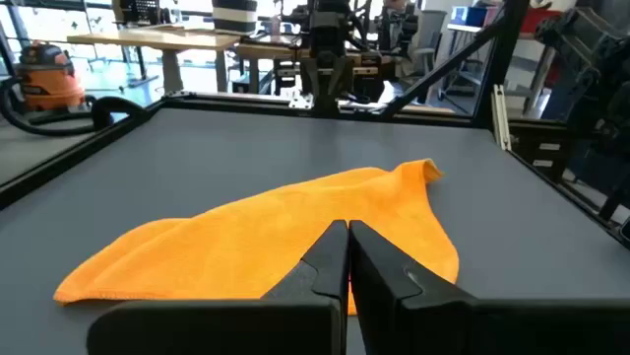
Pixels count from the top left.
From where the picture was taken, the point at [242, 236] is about 0.35m away.
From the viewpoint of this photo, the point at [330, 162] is 0.56m away.
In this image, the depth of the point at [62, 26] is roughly 3.36m.
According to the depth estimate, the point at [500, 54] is 0.69m from the camera.
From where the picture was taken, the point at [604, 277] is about 0.34m away.
